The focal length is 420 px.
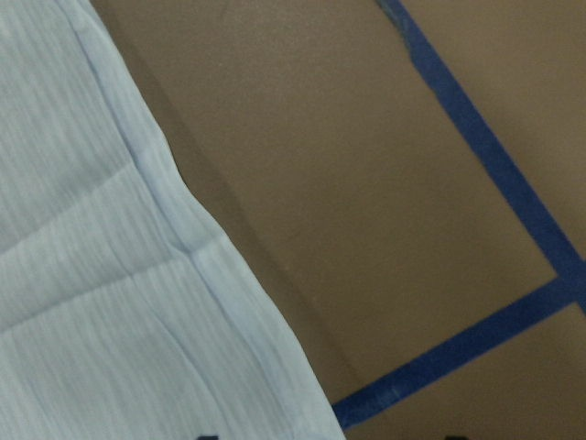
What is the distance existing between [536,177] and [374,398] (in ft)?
0.327

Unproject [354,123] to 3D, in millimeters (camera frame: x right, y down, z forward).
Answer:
(24, -38, 167)

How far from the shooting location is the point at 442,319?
0.501 ft

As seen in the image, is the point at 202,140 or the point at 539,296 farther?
the point at 202,140

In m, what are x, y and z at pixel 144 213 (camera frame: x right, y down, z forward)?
(-0.061, -0.002, 0.171)

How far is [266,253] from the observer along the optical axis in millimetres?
164

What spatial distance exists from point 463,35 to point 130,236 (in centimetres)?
15.5

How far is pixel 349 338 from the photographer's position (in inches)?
6.15

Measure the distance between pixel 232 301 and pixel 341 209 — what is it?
0.054 m

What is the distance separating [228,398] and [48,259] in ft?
0.306

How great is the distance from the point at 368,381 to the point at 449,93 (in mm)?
113

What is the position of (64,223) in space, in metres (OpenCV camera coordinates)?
(-0.096, 0.002, 0.176)

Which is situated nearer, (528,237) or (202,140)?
(528,237)

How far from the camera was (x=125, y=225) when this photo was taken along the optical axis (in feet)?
0.563

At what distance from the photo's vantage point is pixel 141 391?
16.2 cm

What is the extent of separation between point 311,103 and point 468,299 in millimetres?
95

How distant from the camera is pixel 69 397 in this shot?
166mm

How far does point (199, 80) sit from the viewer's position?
0.583 ft

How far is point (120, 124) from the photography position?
0.178 m

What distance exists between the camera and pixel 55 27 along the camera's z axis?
0.188 meters
